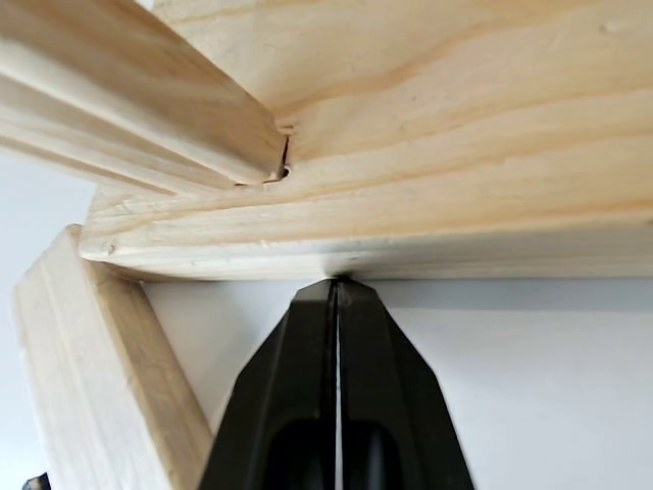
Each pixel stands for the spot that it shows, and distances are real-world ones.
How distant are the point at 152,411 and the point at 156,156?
0.082m

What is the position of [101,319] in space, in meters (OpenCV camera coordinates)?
(-0.091, 0.020, 0.121)

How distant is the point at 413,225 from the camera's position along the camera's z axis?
0.065m

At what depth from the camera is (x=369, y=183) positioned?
73mm

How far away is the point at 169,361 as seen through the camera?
4.92 inches

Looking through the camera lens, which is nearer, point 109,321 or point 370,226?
point 370,226

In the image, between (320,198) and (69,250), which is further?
(69,250)

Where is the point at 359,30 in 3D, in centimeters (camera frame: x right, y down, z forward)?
(0.8, -6.8, 8.9)

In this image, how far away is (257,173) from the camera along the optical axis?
0.265 ft

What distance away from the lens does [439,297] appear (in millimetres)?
94

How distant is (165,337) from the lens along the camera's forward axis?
0.434ft

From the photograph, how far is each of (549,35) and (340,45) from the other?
53 mm

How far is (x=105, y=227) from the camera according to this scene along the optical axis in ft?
0.381

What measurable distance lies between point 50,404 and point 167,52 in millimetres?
134

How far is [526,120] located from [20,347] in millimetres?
201

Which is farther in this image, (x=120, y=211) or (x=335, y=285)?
(x=120, y=211)

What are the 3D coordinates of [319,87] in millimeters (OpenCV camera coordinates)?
(-4, -51, 88)

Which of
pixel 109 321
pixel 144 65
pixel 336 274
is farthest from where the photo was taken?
pixel 109 321

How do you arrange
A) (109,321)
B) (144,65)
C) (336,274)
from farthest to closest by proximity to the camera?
(109,321)
(336,274)
(144,65)

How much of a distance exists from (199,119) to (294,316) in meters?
0.047

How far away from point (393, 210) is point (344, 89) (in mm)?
41

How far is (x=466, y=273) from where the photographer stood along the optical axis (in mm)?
83

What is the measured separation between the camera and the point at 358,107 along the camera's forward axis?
0.080 metres
